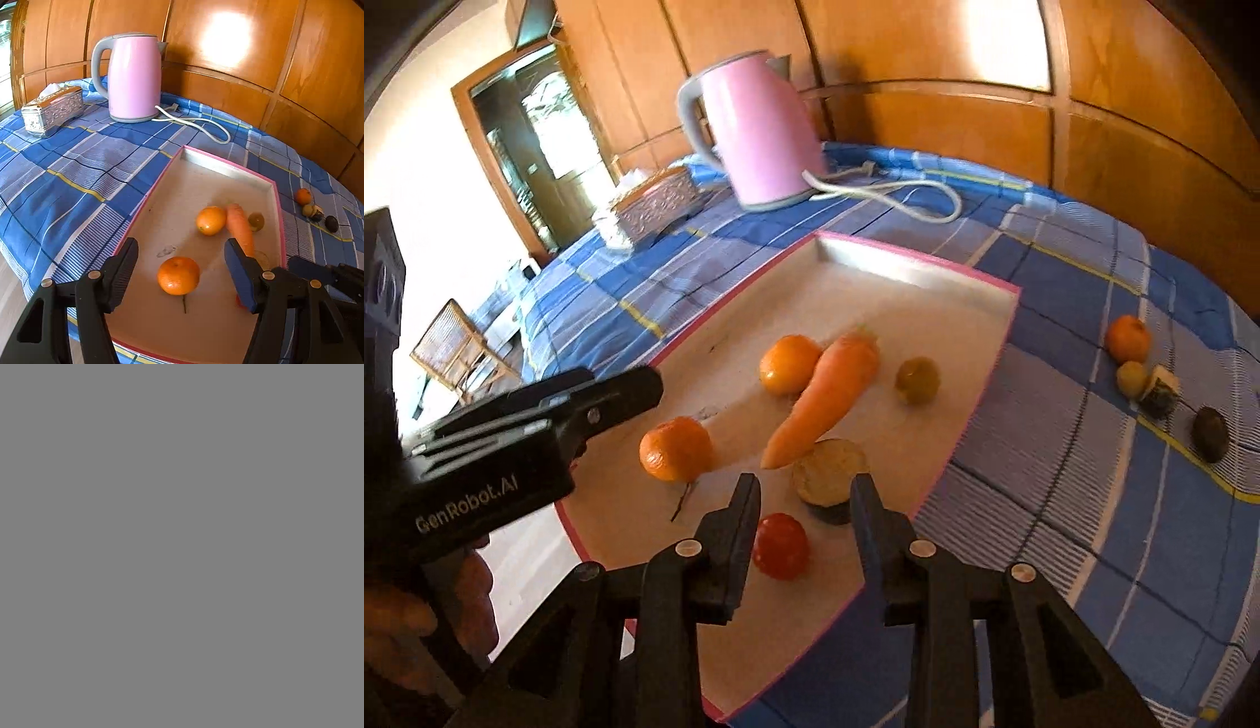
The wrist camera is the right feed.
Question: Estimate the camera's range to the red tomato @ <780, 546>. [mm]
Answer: 137 millimetres

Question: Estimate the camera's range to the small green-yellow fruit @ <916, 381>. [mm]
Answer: 183 millimetres

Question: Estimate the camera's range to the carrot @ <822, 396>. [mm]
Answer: 165 millimetres

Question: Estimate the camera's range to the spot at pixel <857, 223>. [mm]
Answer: 356 millimetres

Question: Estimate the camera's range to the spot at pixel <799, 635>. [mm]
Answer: 130 millimetres

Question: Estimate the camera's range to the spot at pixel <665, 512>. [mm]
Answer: 182 millimetres

